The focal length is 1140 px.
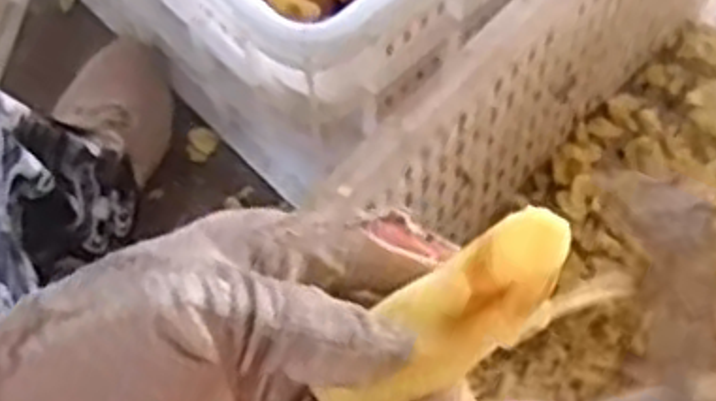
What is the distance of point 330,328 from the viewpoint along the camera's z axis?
0.280m

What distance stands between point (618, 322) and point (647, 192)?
0.417ft

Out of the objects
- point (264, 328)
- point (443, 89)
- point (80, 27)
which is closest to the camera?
point (264, 328)

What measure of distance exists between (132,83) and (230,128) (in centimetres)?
9.7

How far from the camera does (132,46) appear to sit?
3.371 ft

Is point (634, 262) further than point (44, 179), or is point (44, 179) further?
point (634, 262)

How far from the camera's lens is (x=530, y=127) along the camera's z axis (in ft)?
2.749

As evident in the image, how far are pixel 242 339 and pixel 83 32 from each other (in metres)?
0.895

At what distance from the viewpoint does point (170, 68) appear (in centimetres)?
105.3

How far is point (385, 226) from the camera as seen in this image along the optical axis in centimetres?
32.2

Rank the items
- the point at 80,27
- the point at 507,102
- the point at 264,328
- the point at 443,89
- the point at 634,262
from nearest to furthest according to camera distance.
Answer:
the point at 264,328 → the point at 443,89 → the point at 507,102 → the point at 634,262 → the point at 80,27

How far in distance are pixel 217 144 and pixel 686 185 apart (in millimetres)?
413

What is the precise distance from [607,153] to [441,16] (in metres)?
0.234

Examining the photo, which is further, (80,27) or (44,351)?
(80,27)

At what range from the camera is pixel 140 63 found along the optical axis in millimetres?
1021

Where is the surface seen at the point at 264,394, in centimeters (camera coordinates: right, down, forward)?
(-2.5, 5.3, 31.6)

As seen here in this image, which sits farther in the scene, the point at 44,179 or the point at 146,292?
the point at 44,179

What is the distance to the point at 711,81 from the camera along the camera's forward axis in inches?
38.37

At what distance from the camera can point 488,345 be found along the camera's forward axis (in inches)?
11.69

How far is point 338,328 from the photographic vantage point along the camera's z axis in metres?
0.281

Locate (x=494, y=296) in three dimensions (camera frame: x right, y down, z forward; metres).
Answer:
(0.035, 0.025, 0.293)

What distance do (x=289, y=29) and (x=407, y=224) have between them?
15.17 inches

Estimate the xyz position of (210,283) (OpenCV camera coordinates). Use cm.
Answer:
(-3.6, 2.0, 27.8)
